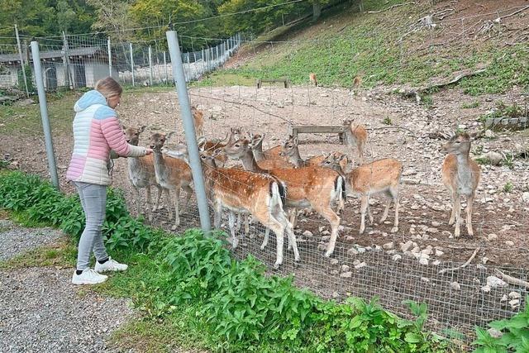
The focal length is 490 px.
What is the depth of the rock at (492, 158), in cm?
839.8
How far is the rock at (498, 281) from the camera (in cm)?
453.1
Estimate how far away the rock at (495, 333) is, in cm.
374.4
